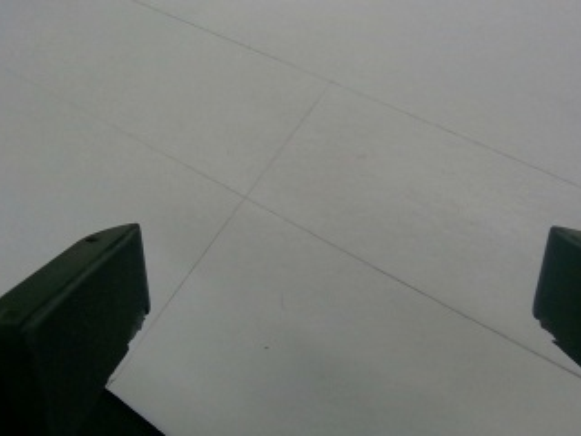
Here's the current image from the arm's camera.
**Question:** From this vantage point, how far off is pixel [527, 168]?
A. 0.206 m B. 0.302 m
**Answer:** A.

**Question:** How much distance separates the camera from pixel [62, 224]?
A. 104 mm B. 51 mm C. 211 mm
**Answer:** C.

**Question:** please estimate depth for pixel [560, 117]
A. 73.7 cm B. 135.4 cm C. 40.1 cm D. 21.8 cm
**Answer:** D.

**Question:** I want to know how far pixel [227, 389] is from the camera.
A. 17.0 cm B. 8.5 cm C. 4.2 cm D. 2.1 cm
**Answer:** A.

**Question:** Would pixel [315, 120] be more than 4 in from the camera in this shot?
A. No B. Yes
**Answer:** B.

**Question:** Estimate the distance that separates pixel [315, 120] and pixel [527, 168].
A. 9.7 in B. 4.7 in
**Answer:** B.

